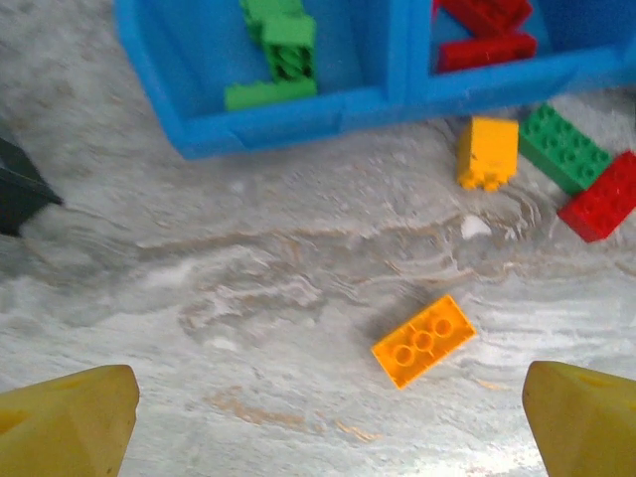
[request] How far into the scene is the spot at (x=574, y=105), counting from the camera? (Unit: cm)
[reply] 30.2 cm.
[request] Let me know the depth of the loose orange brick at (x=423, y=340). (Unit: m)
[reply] 0.259 m.
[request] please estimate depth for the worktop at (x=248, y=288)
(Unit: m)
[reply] 0.285 m.
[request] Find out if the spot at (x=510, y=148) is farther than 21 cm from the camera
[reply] Yes.
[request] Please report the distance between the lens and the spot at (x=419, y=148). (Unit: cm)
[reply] 29.9 cm.
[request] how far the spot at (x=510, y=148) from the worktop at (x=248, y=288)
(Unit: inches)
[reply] 8.2 in.
